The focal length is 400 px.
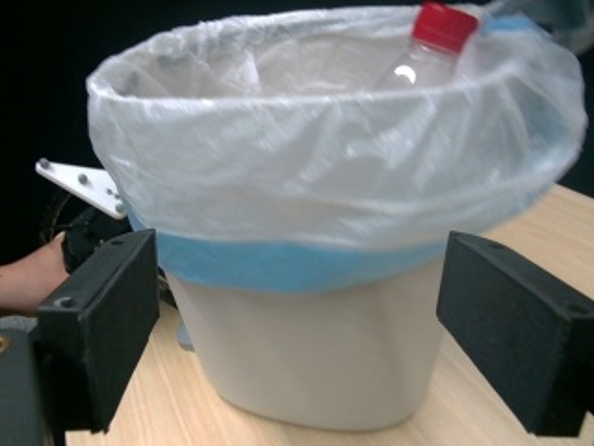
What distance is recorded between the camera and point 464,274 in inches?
3.70

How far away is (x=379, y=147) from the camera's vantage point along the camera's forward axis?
14.2 cm

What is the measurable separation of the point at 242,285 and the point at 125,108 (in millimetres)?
86

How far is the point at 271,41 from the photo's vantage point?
0.295 metres

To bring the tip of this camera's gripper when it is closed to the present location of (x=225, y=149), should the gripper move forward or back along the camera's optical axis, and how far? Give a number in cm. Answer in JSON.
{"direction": "forward", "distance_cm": 3.1}

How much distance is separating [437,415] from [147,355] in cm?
23.4

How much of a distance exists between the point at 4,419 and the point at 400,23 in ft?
0.959

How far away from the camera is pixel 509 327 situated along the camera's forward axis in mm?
81

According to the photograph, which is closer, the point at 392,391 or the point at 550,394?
the point at 550,394

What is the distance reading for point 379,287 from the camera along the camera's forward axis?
195mm

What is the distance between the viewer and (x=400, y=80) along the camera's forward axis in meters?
0.210

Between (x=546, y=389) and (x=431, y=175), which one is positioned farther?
(x=431, y=175)

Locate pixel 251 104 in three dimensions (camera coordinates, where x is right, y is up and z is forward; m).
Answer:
(-0.016, 0.041, 0.138)

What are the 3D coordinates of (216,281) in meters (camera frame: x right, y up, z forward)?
(-0.035, -0.025, 0.173)

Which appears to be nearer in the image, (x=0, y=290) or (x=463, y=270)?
(x=463, y=270)

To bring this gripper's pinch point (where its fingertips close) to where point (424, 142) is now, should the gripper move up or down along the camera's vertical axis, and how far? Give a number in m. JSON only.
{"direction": "up", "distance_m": 0.034}

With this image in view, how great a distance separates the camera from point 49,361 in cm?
6.1

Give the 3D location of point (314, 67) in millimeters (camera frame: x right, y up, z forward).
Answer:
(13, 116, 304)

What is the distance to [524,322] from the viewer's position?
0.253 ft

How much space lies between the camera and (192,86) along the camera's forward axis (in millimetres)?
272

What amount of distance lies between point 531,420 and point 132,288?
3.11 inches

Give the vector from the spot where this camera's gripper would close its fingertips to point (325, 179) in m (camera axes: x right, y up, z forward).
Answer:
(0.012, 0.022, 0.032)

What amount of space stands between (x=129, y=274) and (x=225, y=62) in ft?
0.816

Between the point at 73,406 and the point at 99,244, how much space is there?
0.910 ft

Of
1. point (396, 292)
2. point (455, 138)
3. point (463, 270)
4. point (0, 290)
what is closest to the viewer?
point (463, 270)

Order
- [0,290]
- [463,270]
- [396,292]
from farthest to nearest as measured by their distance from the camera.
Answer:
[0,290], [396,292], [463,270]

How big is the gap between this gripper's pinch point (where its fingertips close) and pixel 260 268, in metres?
0.057
